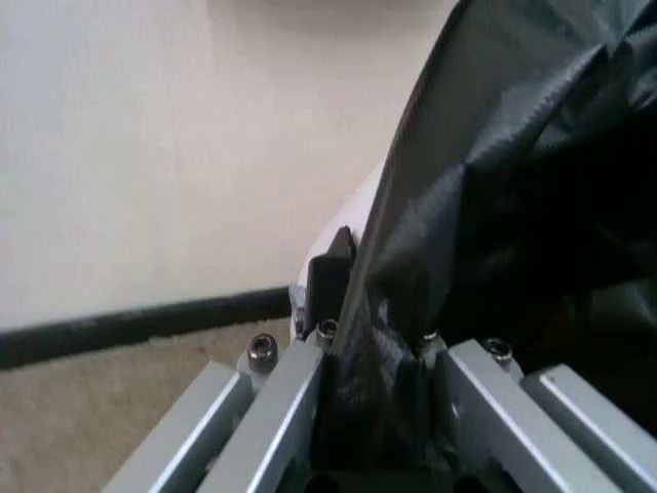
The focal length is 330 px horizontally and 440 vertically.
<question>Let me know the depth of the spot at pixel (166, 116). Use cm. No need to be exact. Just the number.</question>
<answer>38</answer>
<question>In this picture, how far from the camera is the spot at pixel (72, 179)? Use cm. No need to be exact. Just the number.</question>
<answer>38</answer>
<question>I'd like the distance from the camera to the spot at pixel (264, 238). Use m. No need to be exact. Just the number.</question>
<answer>0.50</answer>
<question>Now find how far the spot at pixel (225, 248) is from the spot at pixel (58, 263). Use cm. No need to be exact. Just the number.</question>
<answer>21</answer>
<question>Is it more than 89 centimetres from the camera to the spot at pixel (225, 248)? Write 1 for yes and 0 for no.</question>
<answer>0</answer>
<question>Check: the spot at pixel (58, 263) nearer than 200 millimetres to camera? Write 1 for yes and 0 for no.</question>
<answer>0</answer>
